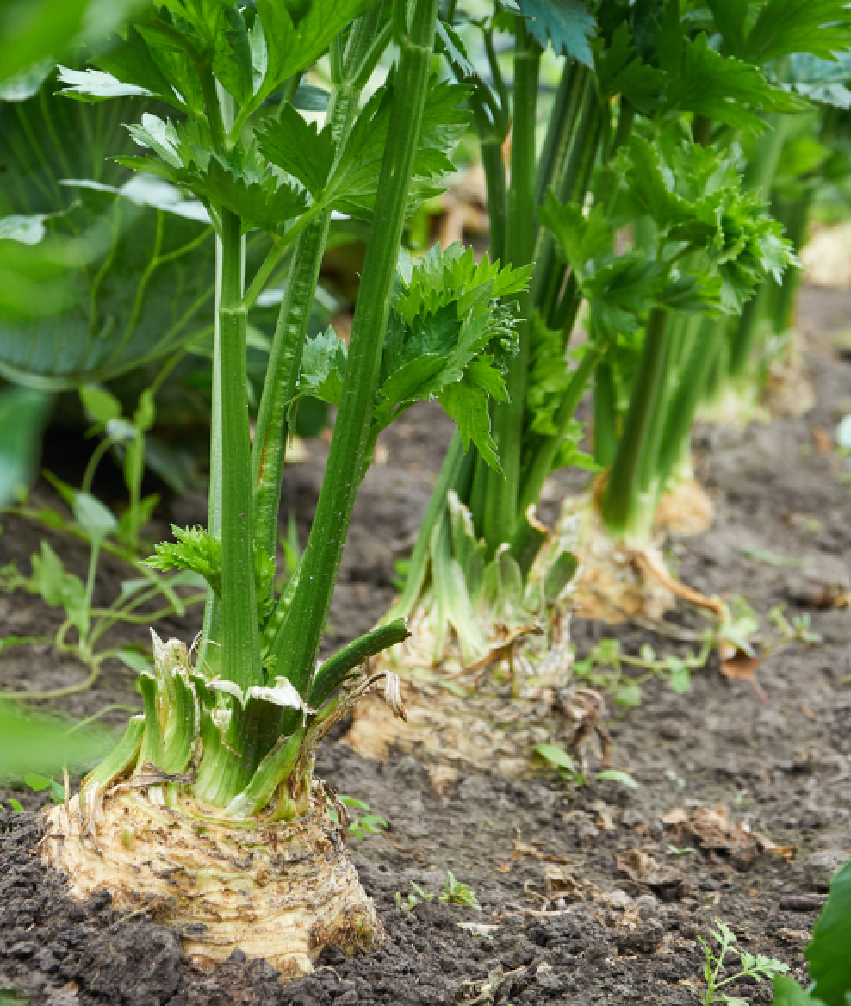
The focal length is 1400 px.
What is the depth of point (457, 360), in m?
0.462
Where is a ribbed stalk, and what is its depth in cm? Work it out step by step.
Pixel: (298, 316)
Opposite edges: (257, 543), (376, 11)
Size in the image = √((376 − 257)² + (543 − 11)²) = 545 px
Real size ≈ 18.9 cm
Depth = focal length × real size ÷ size in the image = 1400 × 18.9 ÷ 545 = 48.6 cm
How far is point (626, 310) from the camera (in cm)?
65.2
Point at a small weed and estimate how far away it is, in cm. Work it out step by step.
Pixel: (683, 667)
Opposite edges: (588, 681), (808, 619)
Size in the image = √((808 − 588)² + (681 − 619)²) = 229 px
Real size ≈ 14.4 cm
Depth = focal length × real size ÷ size in the image = 1400 × 14.4 ÷ 229 = 88.0 cm
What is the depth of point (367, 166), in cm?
44.6
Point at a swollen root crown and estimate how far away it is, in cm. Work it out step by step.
Pixel: (221, 819)
Opposite edges: (128, 729), (366, 946)
Size in the image = √((366 − 128)² + (946 − 729)²) = 322 px
Real size ≈ 10.7 cm
Depth = focal length × real size ÷ size in the image = 1400 × 10.7 ÷ 322 = 46.5 cm
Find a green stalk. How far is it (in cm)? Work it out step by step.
Pixel: (214, 495)
Opposite edges: (209, 670), (219, 86)
Size in the image = √((219 − 209)² + (670 − 86)²) = 584 px
Real size ≈ 20.2 cm
Depth = focal length × real size ÷ size in the image = 1400 × 20.2 ÷ 584 = 48.4 cm
